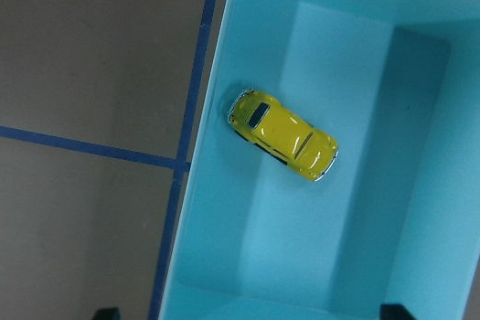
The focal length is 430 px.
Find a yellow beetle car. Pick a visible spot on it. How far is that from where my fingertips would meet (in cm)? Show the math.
Where the fingertips would meet: at (247, 314), depth ≈ 16.0 cm
Yellow beetle car: at (306, 148), depth ≈ 38.4 cm
Forward = object depth - fingertip depth = 38.4 - 16.0 = 22.4 cm
Right of the fingertips ≈ 7.0 cm
Down from the fingertips ≈ -7.0 cm
Total distance = √(forward² + right² + down²) = √(22.4² + 7.0² + (-7.0)²) = 24.5 cm
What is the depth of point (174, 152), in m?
0.417
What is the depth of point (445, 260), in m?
0.378
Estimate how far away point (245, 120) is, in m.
0.386
